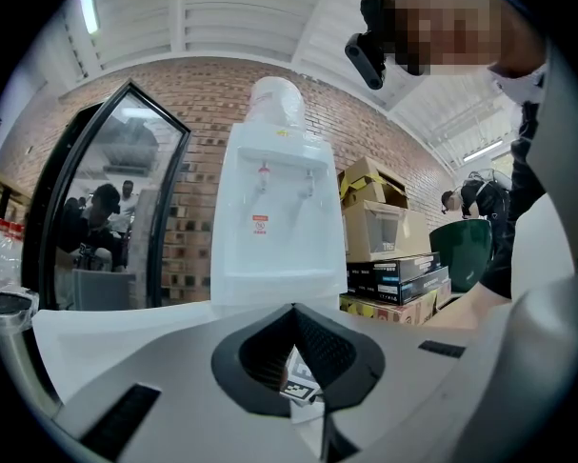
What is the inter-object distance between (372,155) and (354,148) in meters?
0.220

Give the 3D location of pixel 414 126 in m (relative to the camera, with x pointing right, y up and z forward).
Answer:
(1.981, 1.674, 1.475)

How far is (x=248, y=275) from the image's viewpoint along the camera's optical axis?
276mm

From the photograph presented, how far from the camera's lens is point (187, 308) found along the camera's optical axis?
22.9cm

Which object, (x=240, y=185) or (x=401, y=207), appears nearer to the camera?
(x=240, y=185)

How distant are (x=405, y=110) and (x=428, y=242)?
7.088 ft

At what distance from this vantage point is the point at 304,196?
355mm

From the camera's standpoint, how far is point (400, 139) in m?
1.367

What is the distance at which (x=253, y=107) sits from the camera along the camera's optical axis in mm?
426

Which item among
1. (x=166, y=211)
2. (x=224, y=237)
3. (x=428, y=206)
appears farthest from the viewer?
(x=428, y=206)

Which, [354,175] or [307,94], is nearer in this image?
[354,175]

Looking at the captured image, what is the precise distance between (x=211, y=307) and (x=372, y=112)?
2.192 m

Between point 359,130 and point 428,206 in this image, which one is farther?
point 428,206

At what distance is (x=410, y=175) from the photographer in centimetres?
127.6

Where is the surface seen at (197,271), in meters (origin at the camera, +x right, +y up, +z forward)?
(-0.404, -0.180, 0.571)

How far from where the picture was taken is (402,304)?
37.6 cm

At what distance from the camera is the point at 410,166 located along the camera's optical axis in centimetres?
132.7

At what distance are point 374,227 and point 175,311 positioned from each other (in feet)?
1.970

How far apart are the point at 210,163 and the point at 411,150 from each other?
2377 millimetres

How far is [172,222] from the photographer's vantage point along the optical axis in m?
0.564

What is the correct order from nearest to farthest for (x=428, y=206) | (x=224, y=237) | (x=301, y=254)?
(x=224, y=237) → (x=301, y=254) → (x=428, y=206)

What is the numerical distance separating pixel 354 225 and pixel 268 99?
1.911ft

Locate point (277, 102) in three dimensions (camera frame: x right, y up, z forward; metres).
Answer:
(-0.048, 0.470, 0.416)
